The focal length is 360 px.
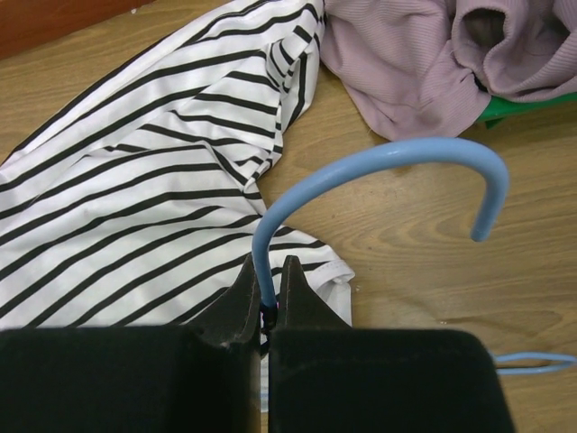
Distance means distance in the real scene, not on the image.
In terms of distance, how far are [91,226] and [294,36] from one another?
0.187m

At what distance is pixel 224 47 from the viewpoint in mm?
271

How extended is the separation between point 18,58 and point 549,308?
0.466 metres

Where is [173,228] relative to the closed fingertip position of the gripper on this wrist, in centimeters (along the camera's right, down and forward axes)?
(-7.7, -1.2, 10.0)

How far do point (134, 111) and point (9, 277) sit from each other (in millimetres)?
145

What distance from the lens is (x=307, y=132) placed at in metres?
0.273

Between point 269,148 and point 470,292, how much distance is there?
0.593ft

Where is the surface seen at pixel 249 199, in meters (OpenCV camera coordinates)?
(-0.029, -0.013, 0.247)

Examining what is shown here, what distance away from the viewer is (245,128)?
26.5 centimetres

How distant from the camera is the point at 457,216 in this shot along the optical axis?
259 mm

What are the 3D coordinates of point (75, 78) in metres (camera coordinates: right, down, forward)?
(-0.181, -0.117, 0.293)

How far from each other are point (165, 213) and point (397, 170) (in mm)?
169

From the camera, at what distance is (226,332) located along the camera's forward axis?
2.89 inches

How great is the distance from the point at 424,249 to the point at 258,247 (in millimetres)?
193

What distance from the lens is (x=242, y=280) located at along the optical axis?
0.375ft

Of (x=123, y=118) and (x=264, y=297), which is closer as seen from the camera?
(x=264, y=297)

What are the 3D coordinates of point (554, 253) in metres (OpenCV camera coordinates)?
(0.190, 0.025, 0.251)

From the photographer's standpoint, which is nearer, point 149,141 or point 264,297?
point 264,297

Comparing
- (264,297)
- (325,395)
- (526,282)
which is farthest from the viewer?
(526,282)

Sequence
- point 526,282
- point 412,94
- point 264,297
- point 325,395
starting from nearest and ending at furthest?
1. point 325,395
2. point 264,297
3. point 412,94
4. point 526,282

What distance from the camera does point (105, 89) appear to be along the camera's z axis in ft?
0.920

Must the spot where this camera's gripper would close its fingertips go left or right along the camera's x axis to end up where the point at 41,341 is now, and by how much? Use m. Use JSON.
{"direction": "left", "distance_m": 0.018}

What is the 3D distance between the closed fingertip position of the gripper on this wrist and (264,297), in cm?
5.0

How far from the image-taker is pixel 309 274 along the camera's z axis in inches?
9.58

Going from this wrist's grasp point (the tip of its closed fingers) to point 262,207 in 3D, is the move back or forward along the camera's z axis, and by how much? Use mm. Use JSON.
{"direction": "forward", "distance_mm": 101}

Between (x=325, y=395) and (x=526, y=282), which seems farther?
(x=526, y=282)

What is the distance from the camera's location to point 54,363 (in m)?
0.032
